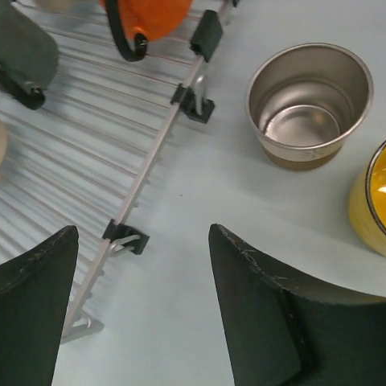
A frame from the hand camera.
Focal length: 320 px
Identify the one nearer the gripper fingertips: the dish rack seen at (89, 154) or the yellow cup seen at (381, 194).
A. the dish rack
B. the yellow cup
Answer:
B. the yellow cup
Tell me the along-axis distance from the gripper's tips to the steel cup seen at (307, 113).
A. 23.6 cm
B. 14.9 cm
Answer:
B. 14.9 cm
What's the horizontal offset of the steel cup seen at (307, 113) from the tool tip in this view?
A. 14.3 cm to the left
B. 14.3 cm to the right
Answer:
B. 14.3 cm to the right
